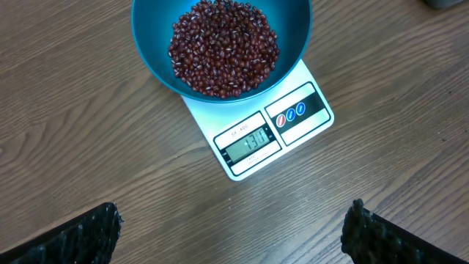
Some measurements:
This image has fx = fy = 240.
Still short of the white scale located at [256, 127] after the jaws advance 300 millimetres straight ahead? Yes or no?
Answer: No.
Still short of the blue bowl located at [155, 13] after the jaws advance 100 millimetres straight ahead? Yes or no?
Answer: Yes.
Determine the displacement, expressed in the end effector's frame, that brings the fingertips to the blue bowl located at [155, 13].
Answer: Left 83 millimetres; up 75 millimetres; forward 205 millimetres.
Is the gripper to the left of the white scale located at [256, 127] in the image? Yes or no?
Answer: Yes.
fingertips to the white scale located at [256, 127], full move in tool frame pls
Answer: Right 26 millimetres; down 51 millimetres; forward 194 millimetres.
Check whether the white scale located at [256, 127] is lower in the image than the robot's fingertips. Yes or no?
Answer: No.
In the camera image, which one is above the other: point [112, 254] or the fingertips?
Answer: The fingertips.
